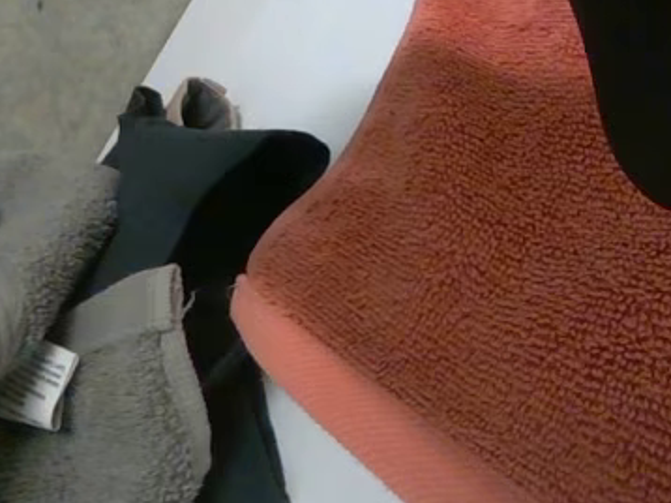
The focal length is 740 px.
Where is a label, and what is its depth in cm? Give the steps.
Position in the image: (27, 396)
Edges: (17, 420), (38, 344)
Span in the image = sqrt((38 - 17)^2 + (420 - 344)^2) = 79 px
Real span: about 2.4 cm
Distance from the camera = focal length * real span / span in the image = 740 * 2.4 / 79 = 22.5 cm
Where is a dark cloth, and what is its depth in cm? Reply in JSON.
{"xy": [201, 194], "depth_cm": 23.3}
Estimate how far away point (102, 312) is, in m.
0.229
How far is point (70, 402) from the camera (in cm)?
22.8
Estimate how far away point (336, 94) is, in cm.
29.6
